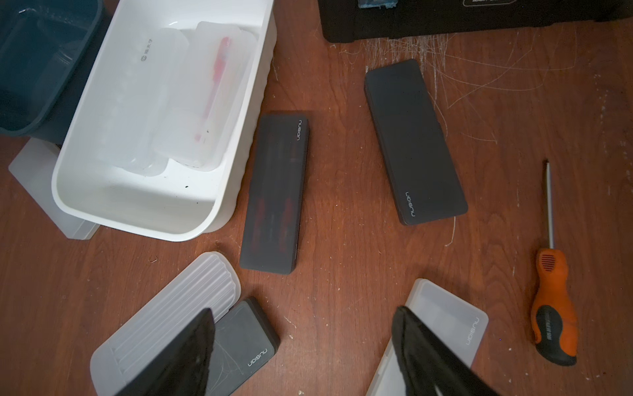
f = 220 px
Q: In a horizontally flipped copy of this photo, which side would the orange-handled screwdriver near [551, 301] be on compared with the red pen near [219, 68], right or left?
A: left
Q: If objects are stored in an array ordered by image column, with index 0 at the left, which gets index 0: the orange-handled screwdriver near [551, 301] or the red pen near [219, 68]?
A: the red pen
